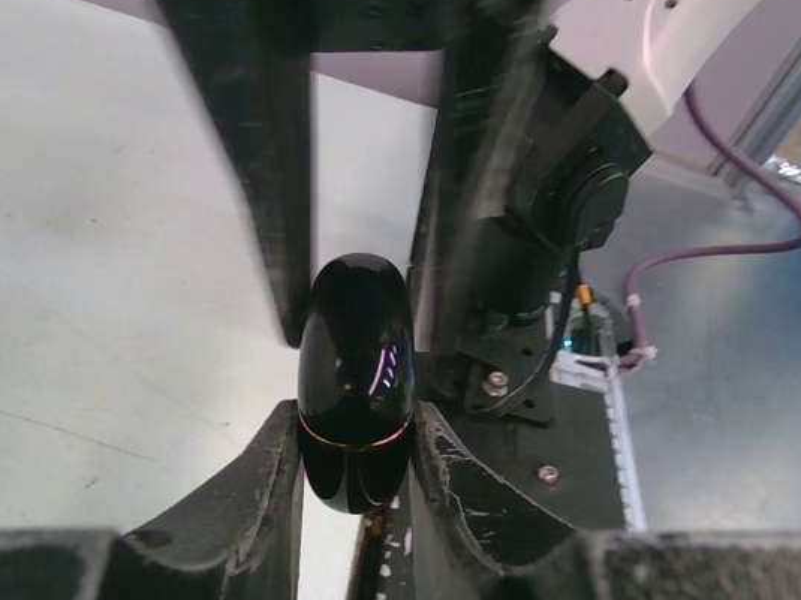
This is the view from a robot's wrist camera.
**Planning a pinch grasp on the curved black earbud: how wide is it, in centimetres?**
A grasp on the curved black earbud requires a jaw opening of about 2.2 cm.

**Along whichever side is longest, how long is the curved black earbud, in centimetres?**
The true length of the curved black earbud, not its pixel size, is 5.5 cm.

